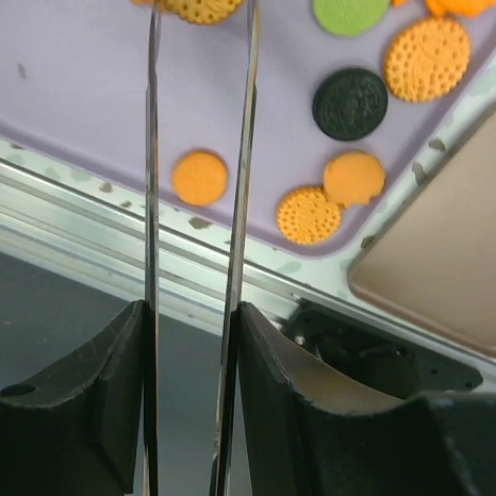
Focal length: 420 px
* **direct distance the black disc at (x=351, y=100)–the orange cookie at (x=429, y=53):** 0.05 m
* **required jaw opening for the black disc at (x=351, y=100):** 0.05 m
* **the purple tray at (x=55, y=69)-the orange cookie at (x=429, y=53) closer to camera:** The orange cookie
